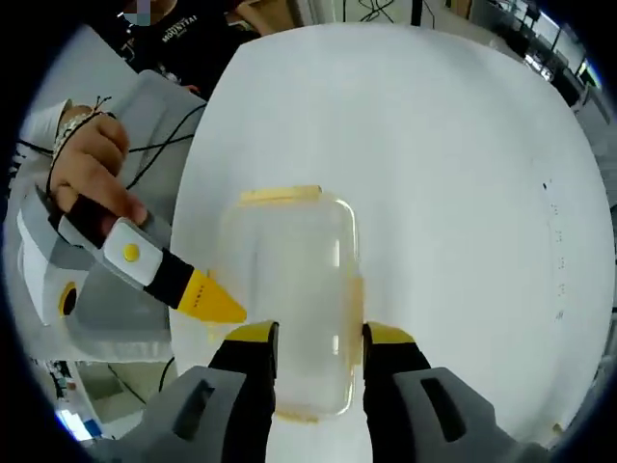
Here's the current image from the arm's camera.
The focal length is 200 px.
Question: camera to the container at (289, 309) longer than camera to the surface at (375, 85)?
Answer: no

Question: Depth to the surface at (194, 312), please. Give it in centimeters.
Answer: approximately 9.0 centimeters

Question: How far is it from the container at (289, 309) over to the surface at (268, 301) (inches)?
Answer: approximately 1.0 inches

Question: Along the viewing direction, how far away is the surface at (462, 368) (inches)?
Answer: approximately 5.9 inches

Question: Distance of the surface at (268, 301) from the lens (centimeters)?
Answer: approximately 20.2 centimeters

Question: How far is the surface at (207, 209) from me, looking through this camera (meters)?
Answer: approximately 0.244 meters

